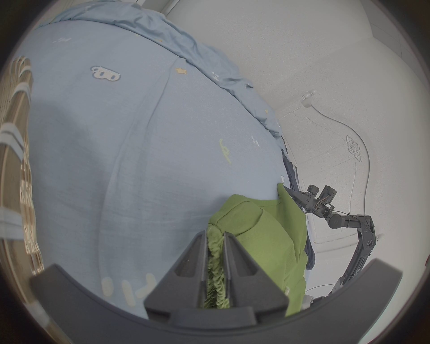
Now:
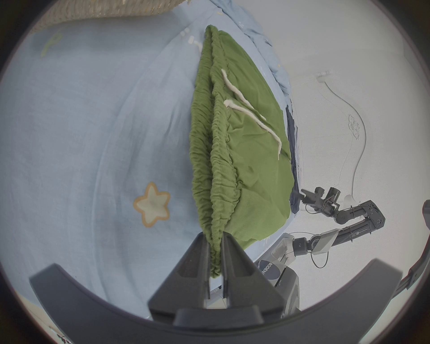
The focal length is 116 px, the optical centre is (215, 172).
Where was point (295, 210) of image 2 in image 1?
[311, 267]
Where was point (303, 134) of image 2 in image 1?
[303, 172]
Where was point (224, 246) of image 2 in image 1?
on the gripper
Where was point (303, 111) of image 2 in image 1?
[297, 145]
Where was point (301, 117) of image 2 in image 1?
[297, 152]
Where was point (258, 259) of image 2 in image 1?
out of view
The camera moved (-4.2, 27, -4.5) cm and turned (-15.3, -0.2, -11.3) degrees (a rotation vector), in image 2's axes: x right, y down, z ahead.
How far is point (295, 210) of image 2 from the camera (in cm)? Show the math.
Match in image 1: (311, 267)
Lens distortion: too large to triangulate
Depth ≈ 58.0 cm
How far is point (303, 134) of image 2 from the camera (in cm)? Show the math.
Match in image 1: (303, 172)
Lens distortion: too large to triangulate
Depth ≈ 86.3 cm
